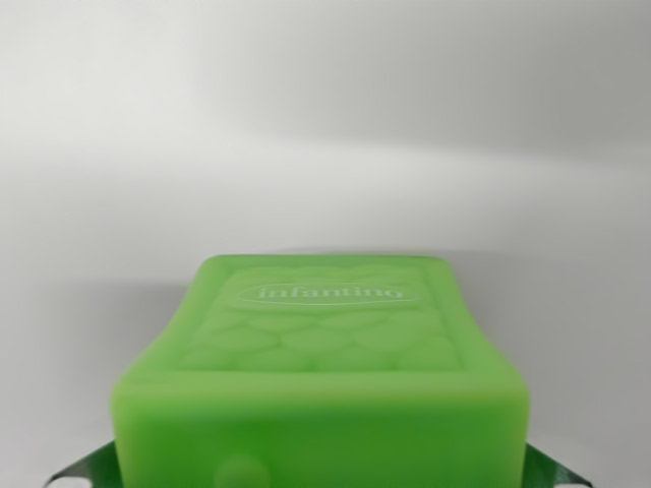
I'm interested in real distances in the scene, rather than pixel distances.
### Pixel 114,113 and pixel 369,70: distance? Use a full sentence.
Pixel 114,113 and pixel 369,70 are 2 inches apart.

### how far apart pixel 199,194 and pixel 3,46
Use a full sentence.
The 3D distance between pixel 199,194 and pixel 3,46 comes to 2 inches.

### pixel 165,132 further than 5 inches from cam
no

### Estimate the camera's range to pixel 3,46. Use a full sentence.
From the viewpoint of this photo, pixel 3,46 is 4 inches away.

### What's the range from the camera to pixel 369,70? Use a full sentence.
In camera coordinates, pixel 369,70 has a depth of 4 inches.

### Say the depth of pixel 114,113. Use a full sentence.
Seen from the camera, pixel 114,113 lies at a depth of 4 inches.

### distance from camera to pixel 163,146? Use a full sentence.
Looking through the camera, pixel 163,146 is about 4 inches away.

